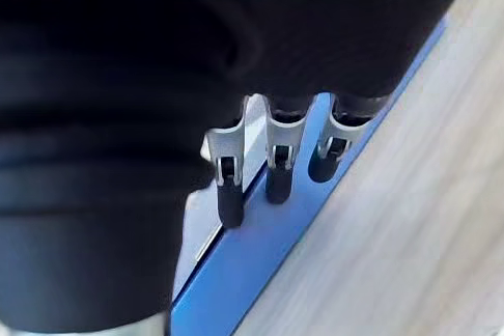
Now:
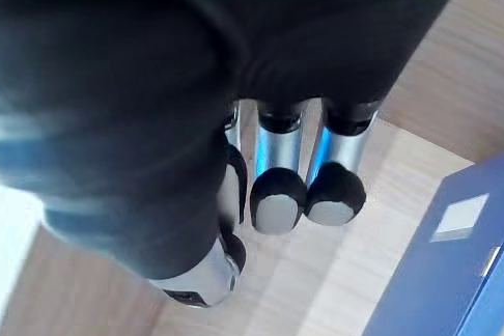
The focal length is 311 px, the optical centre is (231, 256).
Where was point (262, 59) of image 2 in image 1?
on the gripper
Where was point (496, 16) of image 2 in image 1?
out of view
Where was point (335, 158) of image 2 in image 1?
moved
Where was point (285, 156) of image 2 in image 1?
moved
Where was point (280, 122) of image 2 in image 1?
on the gripper
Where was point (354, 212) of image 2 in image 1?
moved
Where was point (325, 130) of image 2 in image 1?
on the gripper
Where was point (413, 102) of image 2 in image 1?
out of view
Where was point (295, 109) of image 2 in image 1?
on the gripper
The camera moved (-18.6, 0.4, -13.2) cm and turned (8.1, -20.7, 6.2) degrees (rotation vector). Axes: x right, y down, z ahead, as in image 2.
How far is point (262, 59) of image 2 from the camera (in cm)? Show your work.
In image 1: it moves with the camera, so can't triangulate
Depth ≈ 6.2 cm
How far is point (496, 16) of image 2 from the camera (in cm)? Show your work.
In image 1: out of view, so can't triangulate
Depth ≈ 25.0 cm
